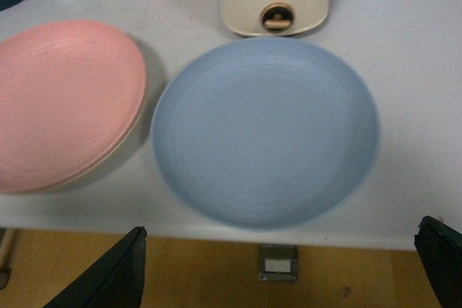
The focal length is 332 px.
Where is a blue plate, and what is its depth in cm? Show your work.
Location: (266, 129)
Edge pixels: (151, 133), (378, 133)
Span in pixels = 378 - 151 = 227 px
True span ~ 22.4 cm
Depth = focal length * true span / span in pixels = 332 * 22.4 / 227 = 32.8 cm
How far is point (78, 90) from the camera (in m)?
0.40
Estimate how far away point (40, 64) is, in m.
0.42
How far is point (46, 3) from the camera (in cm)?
50.5
